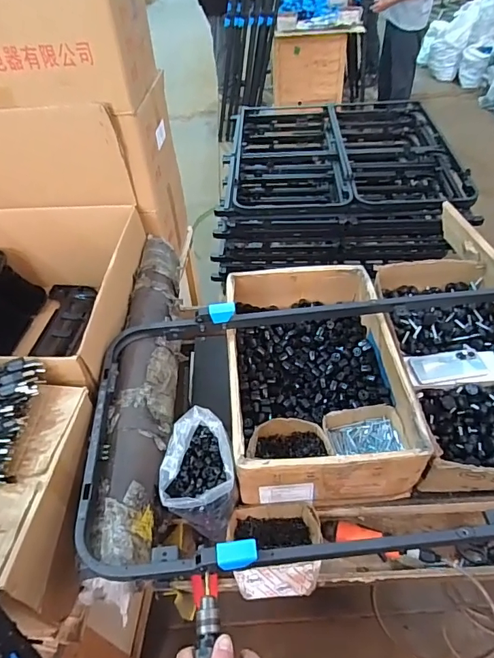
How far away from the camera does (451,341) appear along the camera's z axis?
1.106 metres

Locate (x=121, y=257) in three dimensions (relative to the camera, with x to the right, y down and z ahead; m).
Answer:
(-0.296, -0.168, 1.052)

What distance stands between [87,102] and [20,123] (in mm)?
179

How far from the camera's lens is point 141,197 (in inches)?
45.83

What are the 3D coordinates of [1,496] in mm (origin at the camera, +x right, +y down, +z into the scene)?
(-384, 263, 699)

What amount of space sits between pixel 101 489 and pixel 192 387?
44.6 cm

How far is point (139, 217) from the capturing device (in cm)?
119.1

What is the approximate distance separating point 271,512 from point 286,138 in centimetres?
229.4

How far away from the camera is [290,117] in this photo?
257.7 cm

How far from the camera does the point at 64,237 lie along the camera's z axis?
4.232ft

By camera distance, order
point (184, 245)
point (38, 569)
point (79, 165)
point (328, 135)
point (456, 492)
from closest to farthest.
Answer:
point (38, 569)
point (456, 492)
point (79, 165)
point (184, 245)
point (328, 135)

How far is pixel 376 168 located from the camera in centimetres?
232.6

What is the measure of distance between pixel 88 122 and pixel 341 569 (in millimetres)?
1096

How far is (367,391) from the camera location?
973 millimetres

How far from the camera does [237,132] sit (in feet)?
7.496

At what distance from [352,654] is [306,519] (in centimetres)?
67.0

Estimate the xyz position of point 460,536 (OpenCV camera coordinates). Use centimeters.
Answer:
(29.8, 29.0, 62.2)

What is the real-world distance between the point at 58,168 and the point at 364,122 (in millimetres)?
2068

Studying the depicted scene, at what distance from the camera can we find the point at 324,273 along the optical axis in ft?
3.704

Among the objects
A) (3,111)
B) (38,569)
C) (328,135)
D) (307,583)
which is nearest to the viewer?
(38,569)

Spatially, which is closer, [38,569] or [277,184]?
[38,569]

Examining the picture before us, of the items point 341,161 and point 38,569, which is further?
point 341,161

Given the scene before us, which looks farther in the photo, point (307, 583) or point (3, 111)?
point (3, 111)
